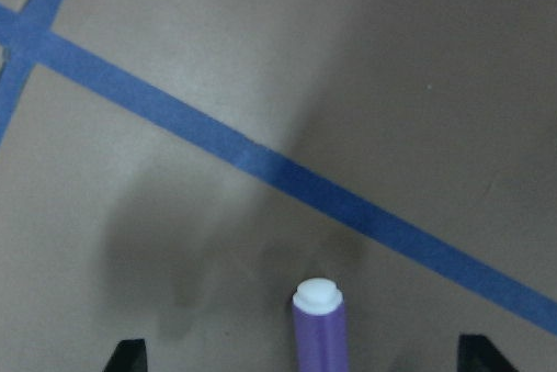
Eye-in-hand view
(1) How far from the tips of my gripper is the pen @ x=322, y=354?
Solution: 8 millimeters.
